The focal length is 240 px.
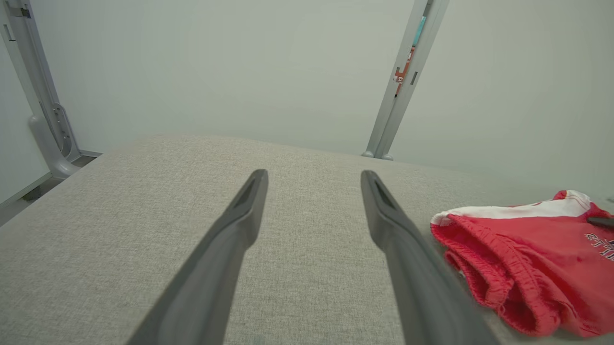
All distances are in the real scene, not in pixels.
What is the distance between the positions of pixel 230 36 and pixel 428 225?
619 millimetres

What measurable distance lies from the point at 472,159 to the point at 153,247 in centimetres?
88.4

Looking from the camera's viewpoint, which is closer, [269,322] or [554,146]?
[269,322]

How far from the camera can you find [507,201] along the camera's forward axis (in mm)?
383

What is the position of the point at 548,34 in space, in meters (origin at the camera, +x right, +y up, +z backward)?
(0.621, 0.335, -0.575)

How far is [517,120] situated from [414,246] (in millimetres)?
882

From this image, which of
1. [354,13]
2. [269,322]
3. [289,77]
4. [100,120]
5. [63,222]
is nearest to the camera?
[269,322]

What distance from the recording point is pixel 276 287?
19.6cm

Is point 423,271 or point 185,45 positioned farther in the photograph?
point 185,45

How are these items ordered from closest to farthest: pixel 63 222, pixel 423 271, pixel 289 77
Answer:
1. pixel 423 271
2. pixel 63 222
3. pixel 289 77

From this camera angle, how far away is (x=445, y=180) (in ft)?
1.336

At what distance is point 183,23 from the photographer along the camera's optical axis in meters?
0.582

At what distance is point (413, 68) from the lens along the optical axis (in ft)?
2.065

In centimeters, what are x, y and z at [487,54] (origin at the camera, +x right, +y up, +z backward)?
(47.3, 28.8, -60.6)

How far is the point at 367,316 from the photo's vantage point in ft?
0.615

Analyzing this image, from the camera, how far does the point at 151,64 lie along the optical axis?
0.634 metres

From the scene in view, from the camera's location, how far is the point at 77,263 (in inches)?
7.36

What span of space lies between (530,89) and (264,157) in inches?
30.78

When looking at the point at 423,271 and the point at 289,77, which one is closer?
the point at 423,271

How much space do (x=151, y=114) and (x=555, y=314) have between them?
910mm

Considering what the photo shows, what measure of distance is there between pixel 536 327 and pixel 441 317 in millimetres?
226

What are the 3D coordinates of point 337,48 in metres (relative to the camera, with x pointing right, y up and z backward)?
(0.076, 0.300, -0.607)

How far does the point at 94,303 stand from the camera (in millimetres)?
164
